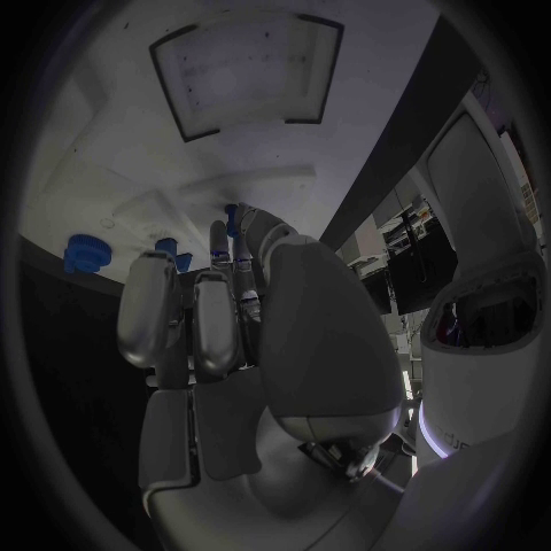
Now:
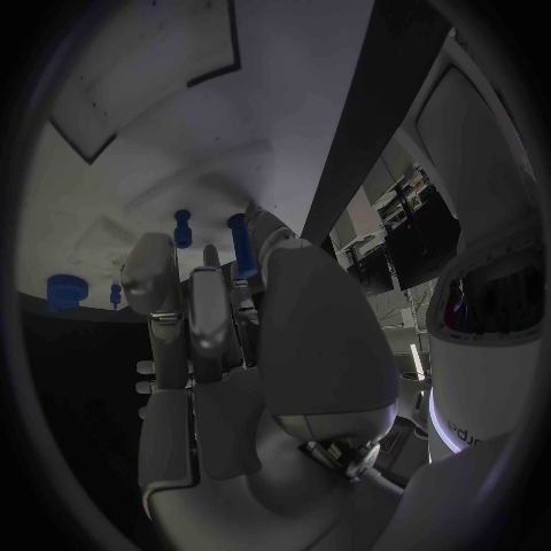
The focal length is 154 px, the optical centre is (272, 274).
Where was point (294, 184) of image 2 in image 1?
[322, 202]
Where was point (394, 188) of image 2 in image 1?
[401, 215]
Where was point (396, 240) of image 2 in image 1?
[398, 265]
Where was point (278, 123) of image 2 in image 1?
[324, 156]
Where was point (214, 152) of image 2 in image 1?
[273, 165]
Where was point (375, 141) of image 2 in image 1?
[390, 178]
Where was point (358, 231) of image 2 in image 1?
[362, 251]
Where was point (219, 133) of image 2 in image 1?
[282, 153]
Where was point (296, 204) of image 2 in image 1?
[319, 219]
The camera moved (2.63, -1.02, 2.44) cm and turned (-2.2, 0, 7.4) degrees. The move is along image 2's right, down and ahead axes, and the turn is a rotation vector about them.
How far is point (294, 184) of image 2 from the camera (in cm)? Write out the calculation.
Same point in image 1: (322, 202)
Lens distortion: too large to triangulate
Depth by eye ≈ 12.9 cm
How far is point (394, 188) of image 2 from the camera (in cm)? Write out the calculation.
Same point in image 1: (401, 215)
Lens distortion: too large to triangulate
Depth by eye ≈ 70.1 cm
